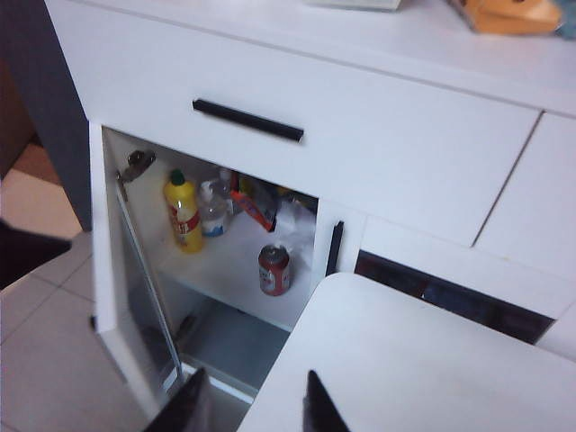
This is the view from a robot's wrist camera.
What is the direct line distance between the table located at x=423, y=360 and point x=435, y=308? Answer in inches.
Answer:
Roughly 3.3 inches in a straight line.
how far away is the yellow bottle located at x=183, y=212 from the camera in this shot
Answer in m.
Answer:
About 0.913 metres.
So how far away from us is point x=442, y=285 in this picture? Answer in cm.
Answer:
About 55.8 centimetres.
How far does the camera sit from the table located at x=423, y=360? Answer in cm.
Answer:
It's 52.1 centimetres away.
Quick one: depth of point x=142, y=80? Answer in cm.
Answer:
54.8 centimetres, roughly.
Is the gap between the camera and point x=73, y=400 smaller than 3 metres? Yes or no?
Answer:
Yes
